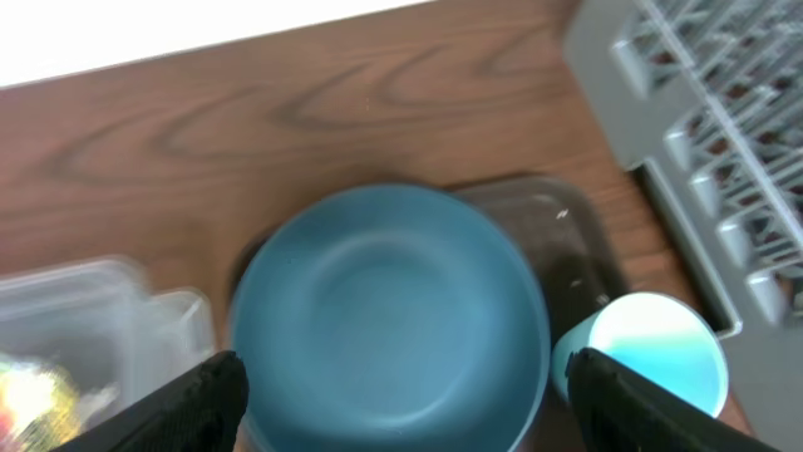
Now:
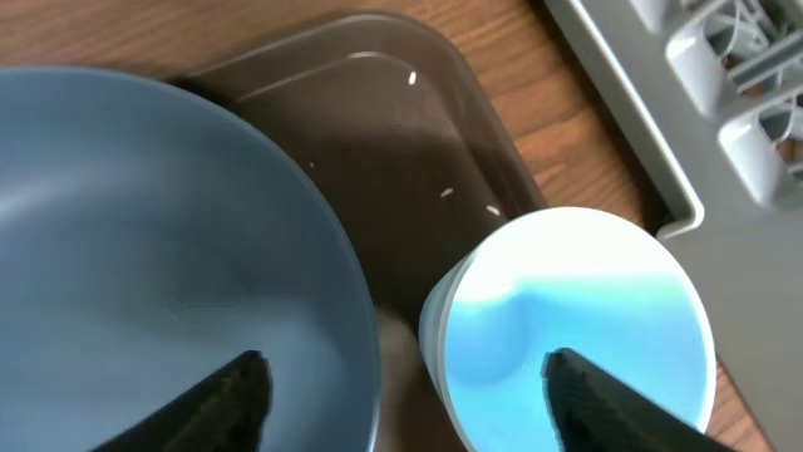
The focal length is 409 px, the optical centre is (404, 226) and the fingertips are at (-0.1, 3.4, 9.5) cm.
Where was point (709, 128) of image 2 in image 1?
[741, 274]
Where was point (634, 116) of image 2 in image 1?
[699, 260]
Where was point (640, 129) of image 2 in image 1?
[702, 269]
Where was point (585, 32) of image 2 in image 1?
[672, 206]
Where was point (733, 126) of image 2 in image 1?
[756, 275]
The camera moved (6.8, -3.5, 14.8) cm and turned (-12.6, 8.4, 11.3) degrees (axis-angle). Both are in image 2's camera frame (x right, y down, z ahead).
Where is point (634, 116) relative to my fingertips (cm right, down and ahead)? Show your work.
Same point in image 1: (699, 260)
Lens distortion: small, but the parallax is too slight for a reliable depth
Depth by eye ≈ 19.0 cm
Right of the camera = (x − centre x) × depth / focal length = (634 − 404) × 19.0 / 409 = 10.7 cm
Down from the camera = (y − centre y) × depth / focal length = (116 − 226) × 19.0 / 409 = -5.1 cm
Offset = (right, down, depth) − fingertips = (10.7, -5.1, 19.0) − (-0.1, 3.4, 9.5) = (10.8, -8.5, 9.5) cm
Would closing now pinch that exact spot? no
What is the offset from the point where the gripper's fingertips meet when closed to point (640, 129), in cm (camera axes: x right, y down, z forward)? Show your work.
Same point in image 1: (702, 269)
Lens distortion: small, but the parallax is too slight for a reliable depth
Depth by eye ≈ 18.9 cm
Right of the camera = (x − centre x) × depth / focal length = (640 − 404) × 18.9 / 409 = 10.9 cm
Down from the camera = (y − centre y) × depth / focal length = (129 − 226) × 18.9 / 409 = -4.5 cm
Offset = (right, down, depth) − fingertips = (10.9, -4.5, 18.9) − (-0.1, 3.4, 9.5) = (11.0, -7.9, 9.4) cm
Would closing now pinch that exact spot? no
